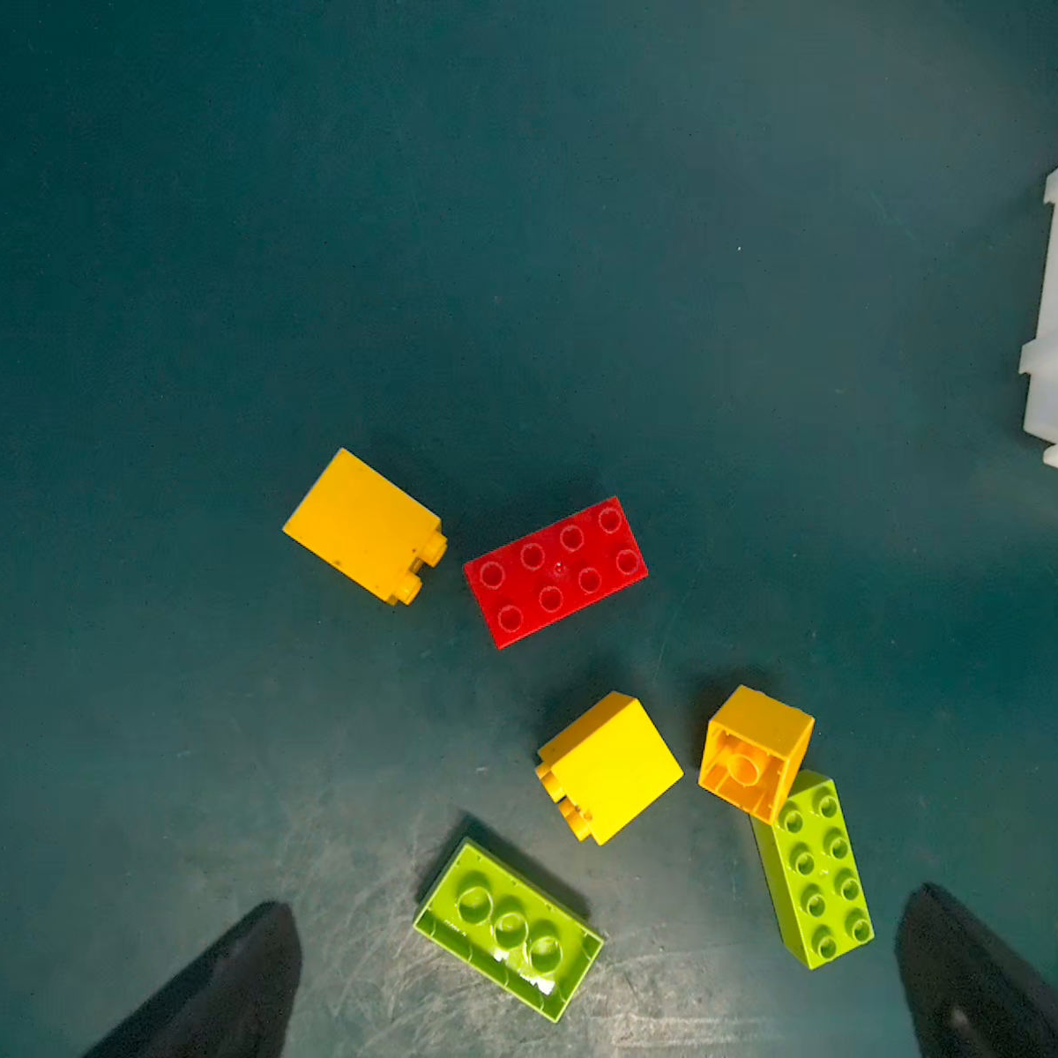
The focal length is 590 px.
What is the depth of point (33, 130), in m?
0.206
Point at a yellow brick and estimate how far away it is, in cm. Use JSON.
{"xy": [360, 527], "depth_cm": 19.4}
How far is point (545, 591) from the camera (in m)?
0.222
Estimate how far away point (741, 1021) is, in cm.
24.4
